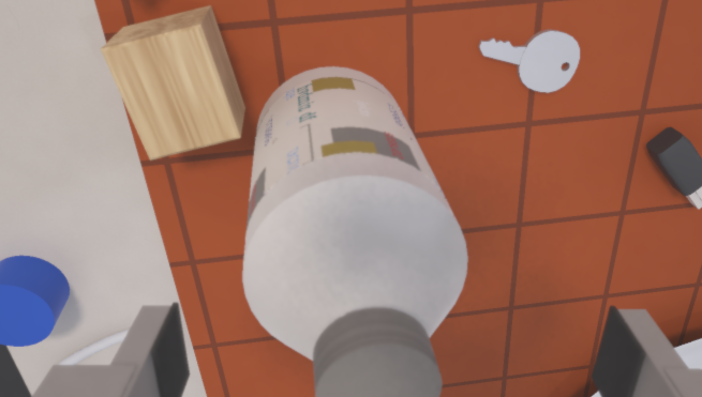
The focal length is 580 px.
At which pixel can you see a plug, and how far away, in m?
[683, 166], 0.275 m

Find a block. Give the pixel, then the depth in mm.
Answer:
[177,82], 211 mm

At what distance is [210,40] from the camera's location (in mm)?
214

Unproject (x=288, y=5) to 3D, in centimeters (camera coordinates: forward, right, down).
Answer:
(23.7, -2.5, -7.7)

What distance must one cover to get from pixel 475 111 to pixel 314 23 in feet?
0.272

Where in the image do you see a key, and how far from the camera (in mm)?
(538, 58), 254 mm

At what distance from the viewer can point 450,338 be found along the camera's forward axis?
13.11 inches

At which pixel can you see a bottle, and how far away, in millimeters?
[352,247], 149 millimeters

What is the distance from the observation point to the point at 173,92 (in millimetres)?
212

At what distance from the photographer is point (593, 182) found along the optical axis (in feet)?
0.957

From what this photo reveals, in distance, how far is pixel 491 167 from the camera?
0.924 feet

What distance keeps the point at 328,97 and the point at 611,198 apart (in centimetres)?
16.9

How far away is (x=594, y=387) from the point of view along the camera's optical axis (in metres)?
0.367

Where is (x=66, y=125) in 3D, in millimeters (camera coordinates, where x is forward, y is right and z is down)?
(253, -122, -31)

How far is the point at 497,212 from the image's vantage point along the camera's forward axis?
29.5 centimetres

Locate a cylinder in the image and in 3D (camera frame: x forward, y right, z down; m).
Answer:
[19,301], at (0.265, -0.151, 0.047)

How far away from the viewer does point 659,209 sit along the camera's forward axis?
304 millimetres

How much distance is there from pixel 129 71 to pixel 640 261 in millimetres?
277

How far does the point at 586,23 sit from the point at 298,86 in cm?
12.8
